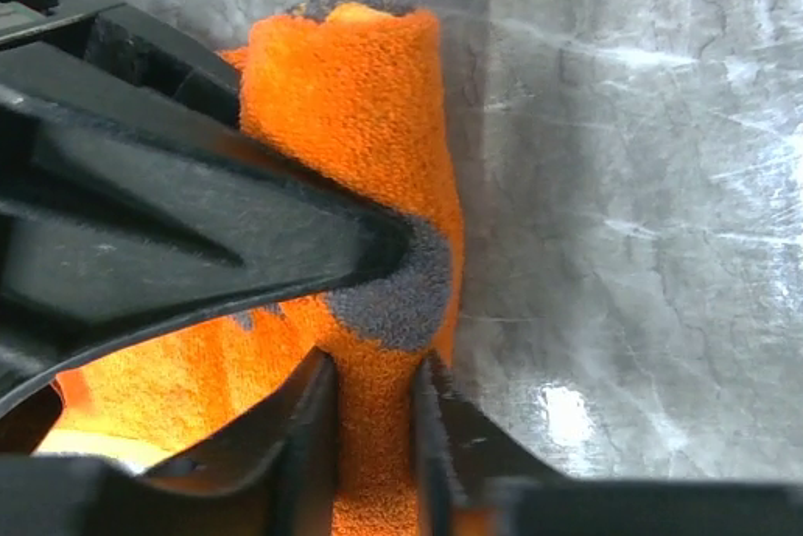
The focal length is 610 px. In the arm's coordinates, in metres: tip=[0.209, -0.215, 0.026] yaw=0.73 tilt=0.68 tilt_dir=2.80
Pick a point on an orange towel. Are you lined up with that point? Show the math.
Orange towel: pixel (341, 89)
Where the gripper would land if lowered vertically: (410, 328)
Error right in the image: about -0.001 m
Error up in the image: about 0.061 m
Image right, in the arm's axes = (cos(yaw), sin(yaw)) = (cos(0.73), sin(0.73)) = (0.745, 0.667)
Image up, in the arm's axes = (-sin(yaw), cos(yaw)) = (-0.667, 0.745)
Move = error right * image right + error up * image up = -0.001 * (0.745, 0.667) + 0.061 * (-0.667, 0.745) = (-0.041, 0.045) m
Goal = tip + move = (0.209, -0.215) + (-0.041, 0.045) = (0.168, -0.170) m
Distance to move = sqrt((-0.041)^2 + 0.045^2) = 0.061 m
Lined up (within 0.02 m)? 0.061 >= 0.02, so no
